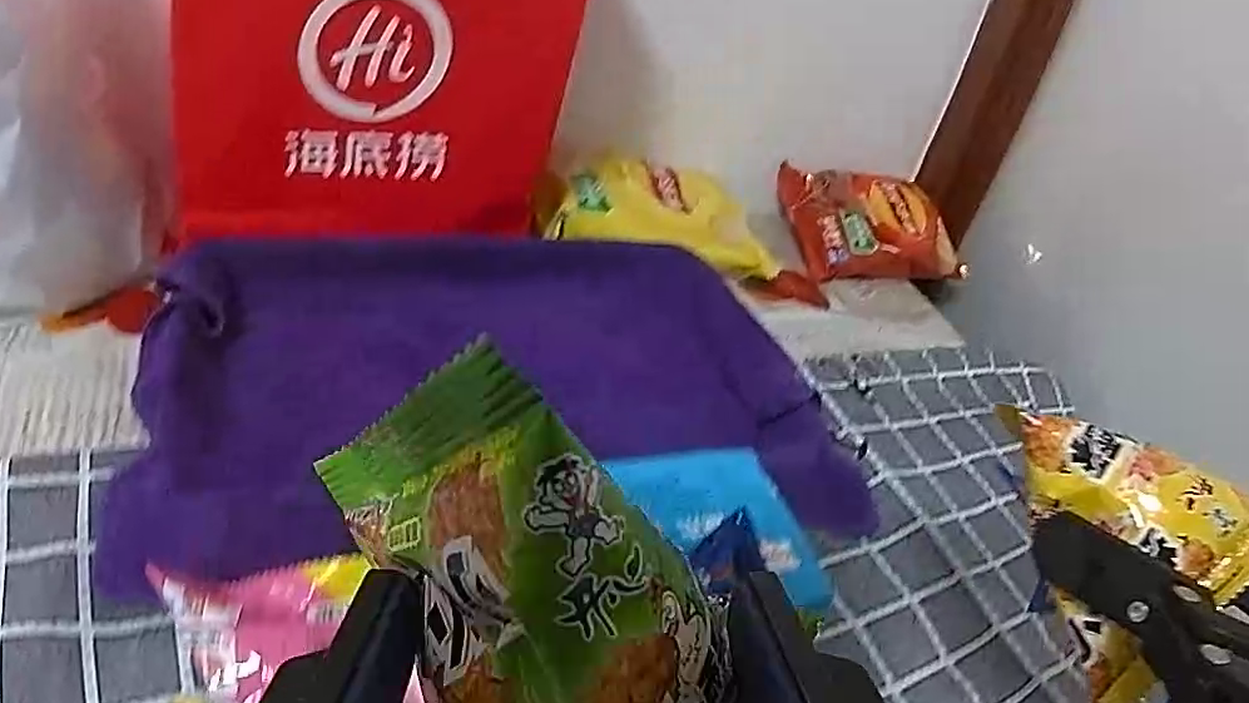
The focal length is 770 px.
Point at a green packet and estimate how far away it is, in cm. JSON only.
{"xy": [573, 652], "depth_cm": 9.4}
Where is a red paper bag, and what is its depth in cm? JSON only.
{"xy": [385, 25], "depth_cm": 37.0}
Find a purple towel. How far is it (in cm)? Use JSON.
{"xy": [417, 312], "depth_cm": 45.2}
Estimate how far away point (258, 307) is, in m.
0.42
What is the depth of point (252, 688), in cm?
20.6
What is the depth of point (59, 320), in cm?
38.5
